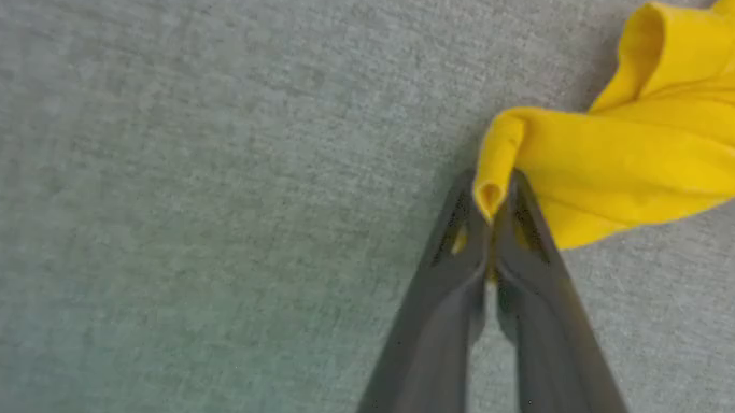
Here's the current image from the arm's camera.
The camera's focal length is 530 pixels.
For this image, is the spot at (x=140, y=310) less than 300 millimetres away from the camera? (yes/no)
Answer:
yes
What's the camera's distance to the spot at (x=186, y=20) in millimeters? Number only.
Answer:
93
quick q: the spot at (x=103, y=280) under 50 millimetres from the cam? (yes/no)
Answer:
no
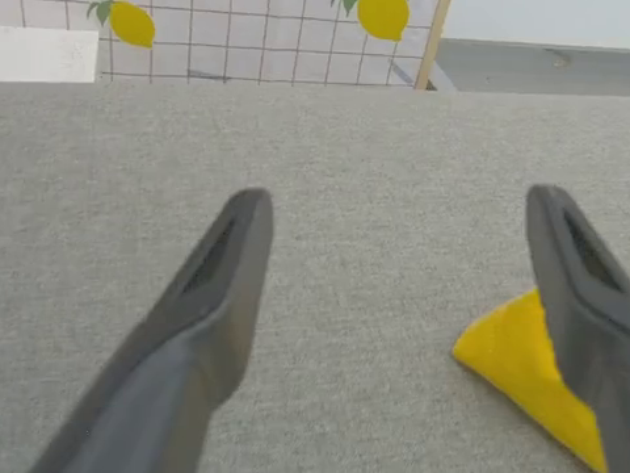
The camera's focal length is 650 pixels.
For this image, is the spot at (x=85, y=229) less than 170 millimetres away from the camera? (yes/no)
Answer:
no
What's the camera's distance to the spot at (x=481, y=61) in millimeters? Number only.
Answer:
1232
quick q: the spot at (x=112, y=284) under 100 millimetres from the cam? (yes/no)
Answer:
no
